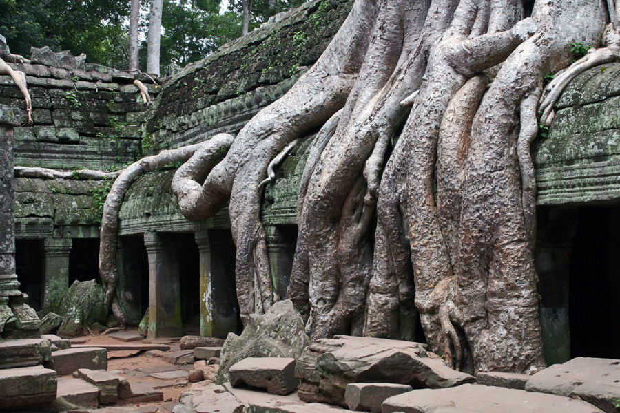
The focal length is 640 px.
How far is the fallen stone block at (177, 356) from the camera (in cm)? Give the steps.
Edge pixels: (162, 358), (193, 356)
Actual size ≈ 37.2 cm
Size in pixels = √((193 − 162)² + (358 − 356)²) = 31 px
Distance = focal length × actual size / size in pixels = 640 × 37.2 / 31 = 768.0 cm
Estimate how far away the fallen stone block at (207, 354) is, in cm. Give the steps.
Edge pixels: (193, 353), (220, 352)
Actual size ≈ 31.5 cm
Size in pixels = √((220 − 193)² + (353 − 352)²) = 27 px
Distance = focal length × actual size / size in pixels = 640 × 31.5 / 27 = 746.7 cm
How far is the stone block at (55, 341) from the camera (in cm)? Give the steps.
Edge pixels: (40, 336), (70, 346)
Actual size ≈ 33.0 cm
Size in pixels = √((70 − 40)² + (346 − 336)²) = 32 px
Distance = focal length × actual size / size in pixels = 640 × 33.0 / 32 = 660.0 cm
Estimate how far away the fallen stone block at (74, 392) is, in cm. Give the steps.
Edge pixels: (56, 389), (98, 395)
Actual size ≈ 34.0 cm
Size in pixels = √((98 − 56)² + (395 − 389)²) = 42 px
Distance = focal length × actual size / size in pixels = 640 × 34.0 / 42 = 518.1 cm
